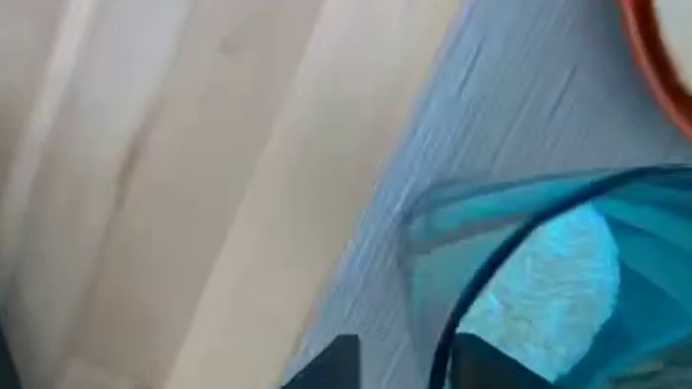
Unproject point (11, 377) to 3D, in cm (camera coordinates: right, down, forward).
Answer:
(-14.5, 7.9, 24.8)

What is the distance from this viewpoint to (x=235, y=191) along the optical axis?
0.849ft

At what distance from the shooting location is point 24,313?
26.1cm

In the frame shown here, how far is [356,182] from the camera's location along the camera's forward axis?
10.26 inches

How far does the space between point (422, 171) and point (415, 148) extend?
0.011m

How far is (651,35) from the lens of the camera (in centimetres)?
24.1

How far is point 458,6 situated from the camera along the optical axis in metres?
0.254

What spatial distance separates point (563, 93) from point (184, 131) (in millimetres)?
164

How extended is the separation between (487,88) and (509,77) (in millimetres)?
10

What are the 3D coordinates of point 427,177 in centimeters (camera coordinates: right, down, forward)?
(3.6, -0.7, 26.1)

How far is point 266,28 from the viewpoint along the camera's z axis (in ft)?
0.825

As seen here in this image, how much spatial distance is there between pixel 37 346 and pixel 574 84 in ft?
0.877

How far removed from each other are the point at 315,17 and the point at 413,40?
4.2 cm

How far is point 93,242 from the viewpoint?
0.258 meters

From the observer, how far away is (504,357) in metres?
0.091

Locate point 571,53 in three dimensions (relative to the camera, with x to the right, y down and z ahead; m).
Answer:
(0.096, -0.060, 0.257)

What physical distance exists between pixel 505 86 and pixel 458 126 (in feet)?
0.086

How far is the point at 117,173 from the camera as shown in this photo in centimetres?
25.6
